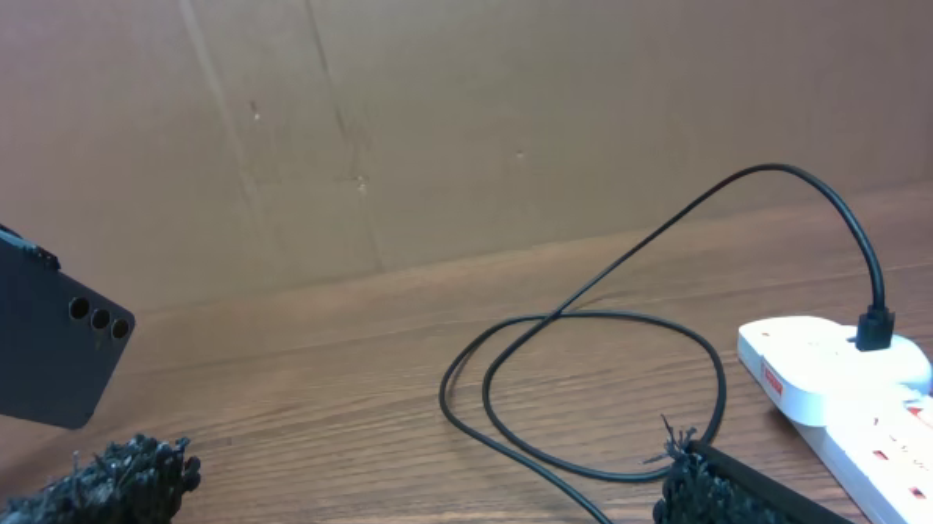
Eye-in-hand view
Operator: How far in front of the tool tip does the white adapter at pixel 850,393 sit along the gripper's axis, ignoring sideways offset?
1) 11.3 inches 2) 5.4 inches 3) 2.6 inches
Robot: 2
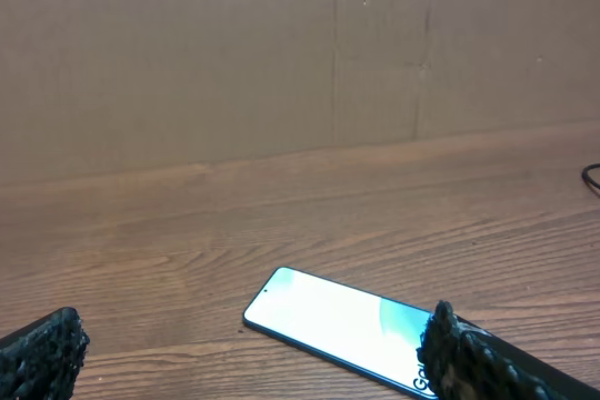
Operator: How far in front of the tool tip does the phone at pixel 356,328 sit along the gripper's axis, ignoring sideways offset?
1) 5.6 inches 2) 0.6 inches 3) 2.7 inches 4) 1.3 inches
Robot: 1
